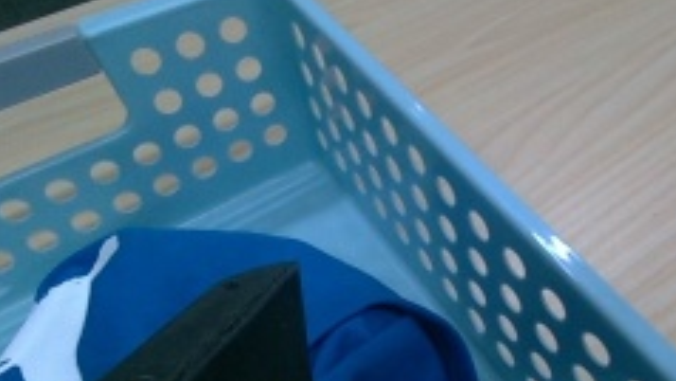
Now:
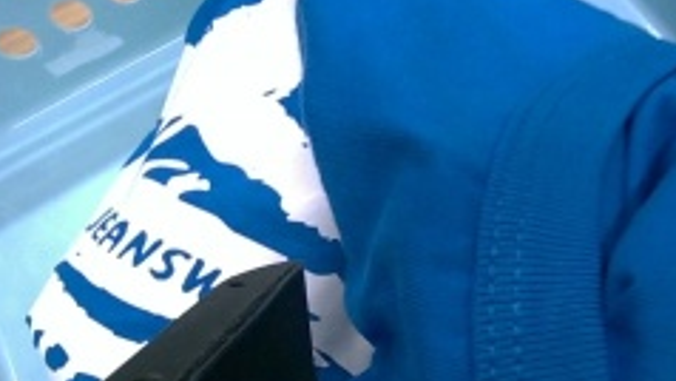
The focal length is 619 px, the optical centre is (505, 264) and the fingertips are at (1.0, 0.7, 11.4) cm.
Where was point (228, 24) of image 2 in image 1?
[60, 290]
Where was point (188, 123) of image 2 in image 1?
[14, 364]
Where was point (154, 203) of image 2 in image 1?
out of view
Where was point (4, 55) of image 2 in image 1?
out of view
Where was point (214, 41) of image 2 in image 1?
[47, 303]
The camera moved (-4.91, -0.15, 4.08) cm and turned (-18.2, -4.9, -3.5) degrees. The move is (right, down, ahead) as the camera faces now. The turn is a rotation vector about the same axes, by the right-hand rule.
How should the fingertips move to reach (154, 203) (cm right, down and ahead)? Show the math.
Match in image 1: out of view, so can't triangulate
Estimated depth ≈ 12.2 cm
Right of the camera = (x - centre x) × depth / focal length = (154 - 505) × 12.2 / 619 = -6.9 cm
Down from the camera = (y - centre y) × depth / focal length = (203 - 264) × 12.2 / 619 = -1.2 cm
From the fingertips = (right, down, depth) - fingertips = (-6.9, -1.2, 12.2) - (1.0, 0.7, 11.4) = (-7.9, -1.9, 0.8) cm
Between the fingers? no
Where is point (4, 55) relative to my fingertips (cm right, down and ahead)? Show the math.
Match in image 1: out of view, so can't triangulate
Estimated depth ≈ 15.5 cm
Right of the camera ≈ -12.7 cm
Down from the camera ≈ -5.3 cm
From the fingertips = (right, down, depth) - fingertips = (-12.7, -5.3, 15.5) - (1.0, 0.7, 11.4) = (-13.7, -6.0, 4.1) cm
Between the fingers? no
